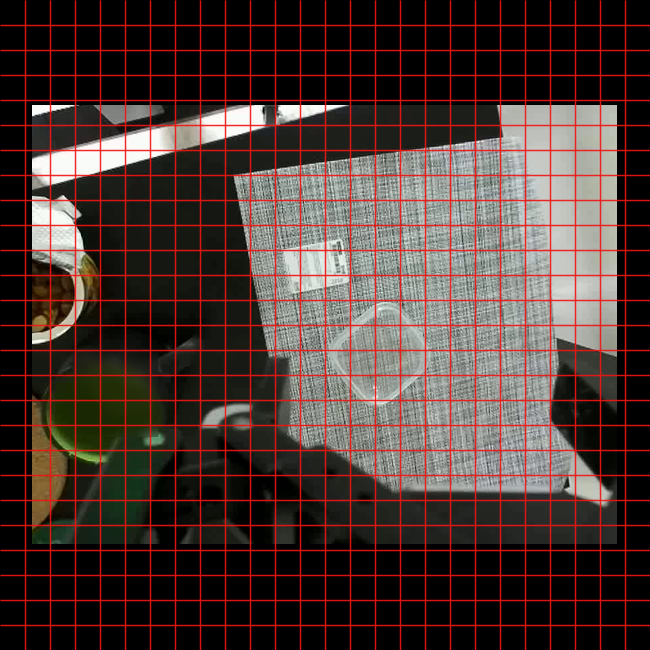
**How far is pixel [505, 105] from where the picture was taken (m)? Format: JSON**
{"answer_m": 0.570}

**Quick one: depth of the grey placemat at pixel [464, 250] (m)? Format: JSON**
{"answer_m": 0.541}

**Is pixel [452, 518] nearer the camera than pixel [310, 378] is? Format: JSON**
{"answer": true}

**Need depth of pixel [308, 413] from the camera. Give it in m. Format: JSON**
{"answer_m": 0.536}

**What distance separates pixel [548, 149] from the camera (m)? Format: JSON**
{"answer_m": 0.576}

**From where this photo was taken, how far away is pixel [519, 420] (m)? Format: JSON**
{"answer_m": 0.595}

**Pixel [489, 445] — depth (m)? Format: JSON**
{"answer_m": 0.593}

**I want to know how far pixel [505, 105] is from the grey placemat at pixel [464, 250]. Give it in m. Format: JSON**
{"answer_m": 0.183}

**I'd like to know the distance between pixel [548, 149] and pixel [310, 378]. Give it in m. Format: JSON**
{"answer_m": 0.385}

